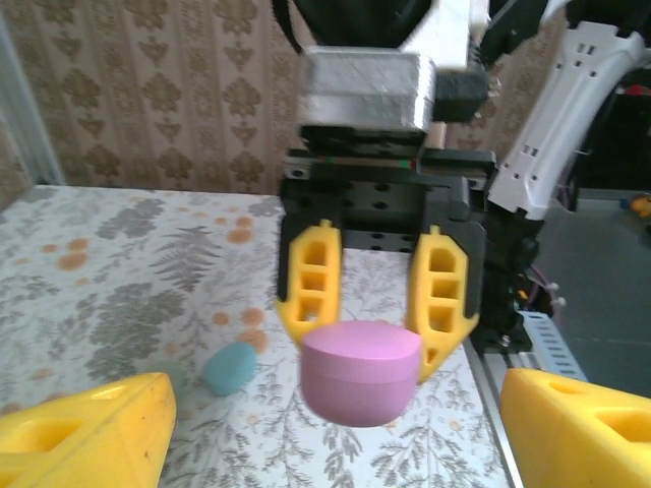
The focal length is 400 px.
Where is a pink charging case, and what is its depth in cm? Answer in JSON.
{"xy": [360, 365], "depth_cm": 12.0}
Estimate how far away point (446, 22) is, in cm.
11.9
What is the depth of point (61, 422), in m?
0.067
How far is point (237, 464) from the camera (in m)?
0.355
